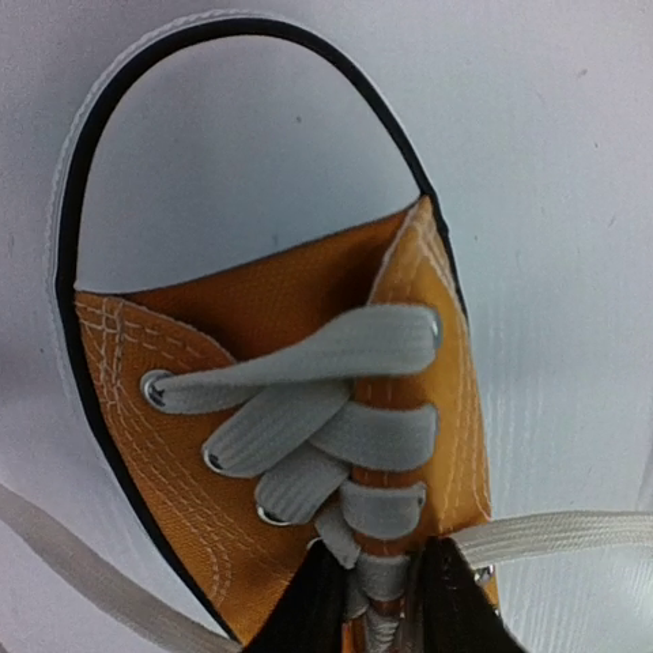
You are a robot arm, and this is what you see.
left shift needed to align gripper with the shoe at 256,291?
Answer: yes
